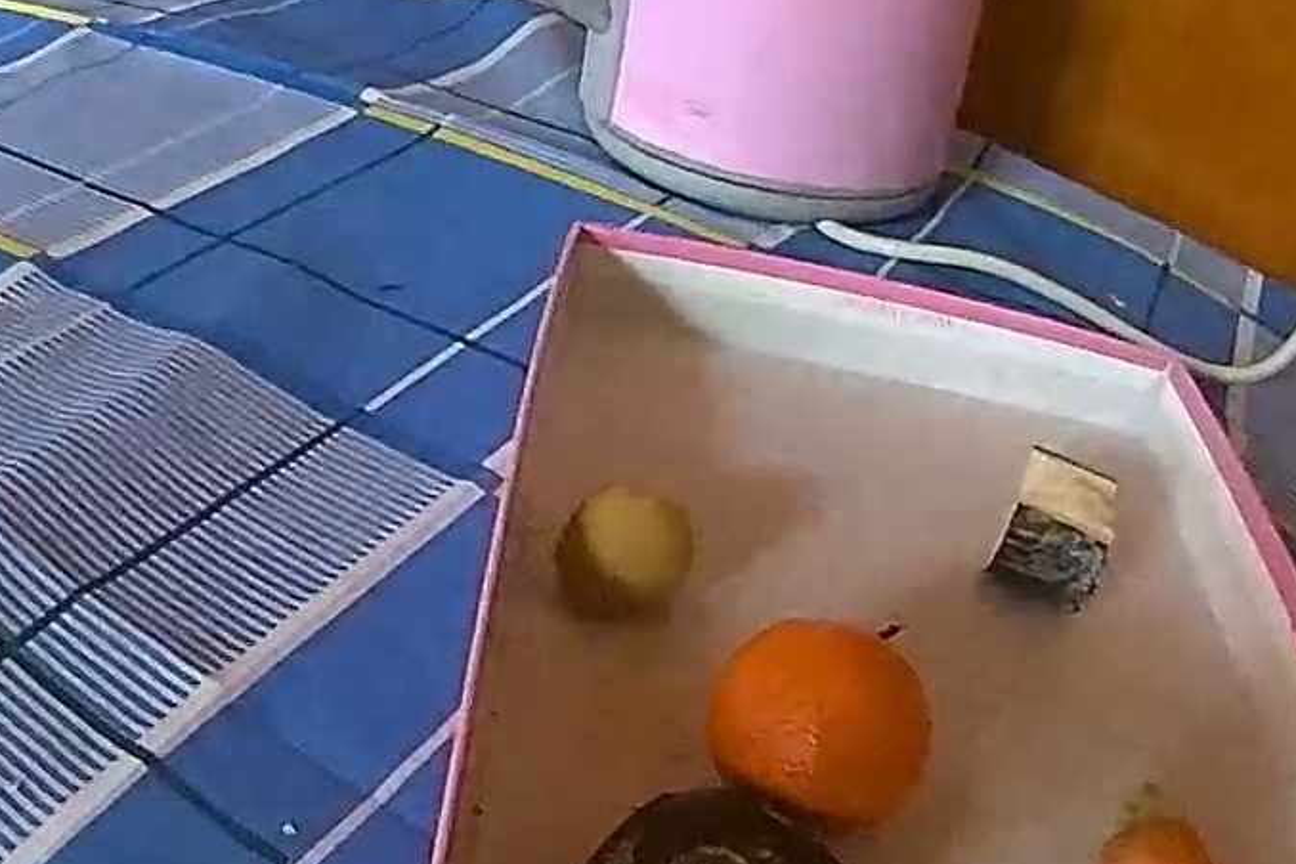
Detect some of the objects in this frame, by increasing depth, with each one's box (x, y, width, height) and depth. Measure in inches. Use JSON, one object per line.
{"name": "small orange fruit", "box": [707, 619, 224, 205], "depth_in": 7.3}
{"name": "small brown potato", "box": [554, 484, 140, 135], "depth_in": 9.1}

